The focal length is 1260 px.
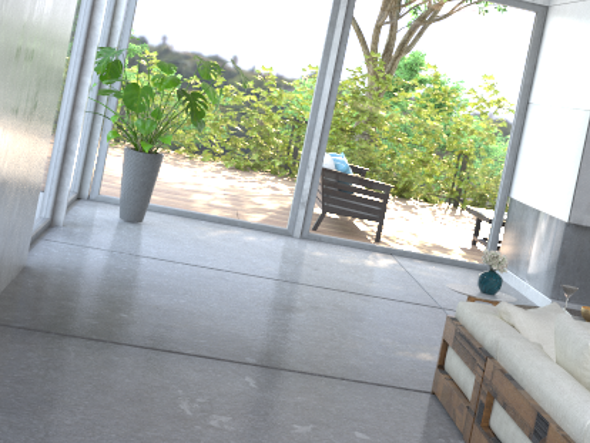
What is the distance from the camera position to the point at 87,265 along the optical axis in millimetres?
8539

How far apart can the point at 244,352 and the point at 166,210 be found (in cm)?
546

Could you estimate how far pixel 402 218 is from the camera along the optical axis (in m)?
12.3

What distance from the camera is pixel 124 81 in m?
11.2

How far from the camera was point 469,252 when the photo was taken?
1239 cm

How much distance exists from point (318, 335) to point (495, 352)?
6.92ft

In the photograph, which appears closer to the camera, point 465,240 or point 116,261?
point 116,261

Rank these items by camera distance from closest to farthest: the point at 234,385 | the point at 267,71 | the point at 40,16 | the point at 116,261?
the point at 234,385 → the point at 40,16 → the point at 116,261 → the point at 267,71

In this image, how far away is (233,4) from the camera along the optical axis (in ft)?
39.2

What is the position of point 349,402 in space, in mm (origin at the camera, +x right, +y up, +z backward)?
(267, -866, -6121)

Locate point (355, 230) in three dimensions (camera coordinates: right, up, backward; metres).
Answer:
(0.59, -0.08, -12.29)

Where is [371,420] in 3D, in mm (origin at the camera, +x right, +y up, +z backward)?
(352, -914, -5845)

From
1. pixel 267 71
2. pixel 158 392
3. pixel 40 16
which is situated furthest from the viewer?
pixel 267 71

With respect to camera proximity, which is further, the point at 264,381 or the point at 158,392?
the point at 264,381

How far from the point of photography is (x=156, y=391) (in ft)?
18.7

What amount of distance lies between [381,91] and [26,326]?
6.29 metres

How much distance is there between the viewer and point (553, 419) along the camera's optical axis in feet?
15.2

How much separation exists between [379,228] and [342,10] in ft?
6.99

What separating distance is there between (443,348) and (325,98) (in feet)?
19.0

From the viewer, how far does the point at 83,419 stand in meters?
5.10

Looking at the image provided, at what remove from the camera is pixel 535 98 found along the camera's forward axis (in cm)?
1198

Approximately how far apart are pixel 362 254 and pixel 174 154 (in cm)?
200

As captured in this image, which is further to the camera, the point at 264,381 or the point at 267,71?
the point at 267,71
